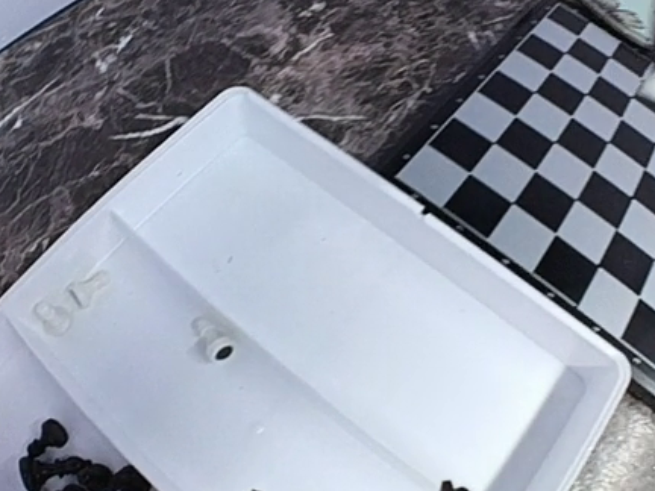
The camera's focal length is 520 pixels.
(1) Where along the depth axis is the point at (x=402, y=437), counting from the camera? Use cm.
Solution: 24.6 cm
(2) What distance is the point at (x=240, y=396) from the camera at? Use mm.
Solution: 253 mm
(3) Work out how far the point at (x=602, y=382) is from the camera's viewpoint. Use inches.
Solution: 9.4 in
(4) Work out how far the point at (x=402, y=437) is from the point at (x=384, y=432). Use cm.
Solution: 1.0 cm
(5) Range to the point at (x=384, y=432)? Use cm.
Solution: 24.6 cm
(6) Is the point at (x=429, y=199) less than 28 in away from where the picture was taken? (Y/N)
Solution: Y
